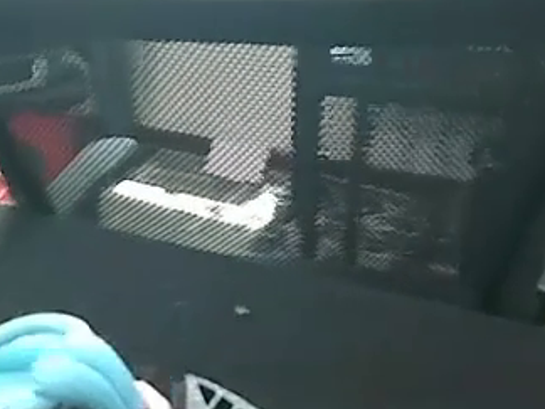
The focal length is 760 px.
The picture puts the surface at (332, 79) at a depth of 43.1 cm.
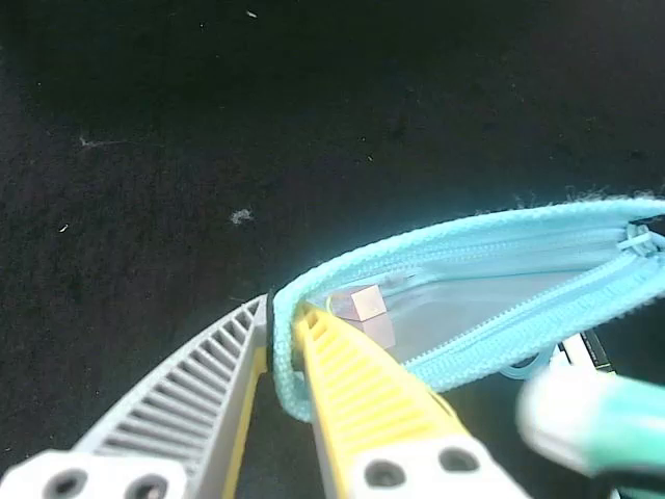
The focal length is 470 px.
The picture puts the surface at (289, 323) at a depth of 13.3 cm.
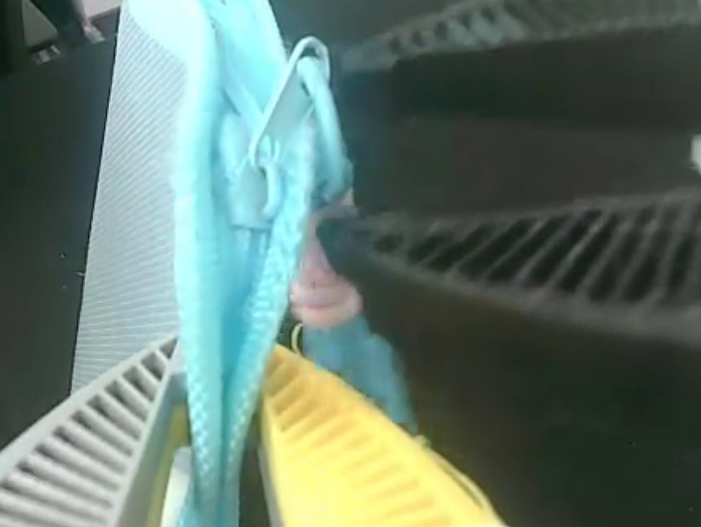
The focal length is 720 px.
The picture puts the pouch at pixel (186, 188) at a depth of 11.3 cm.
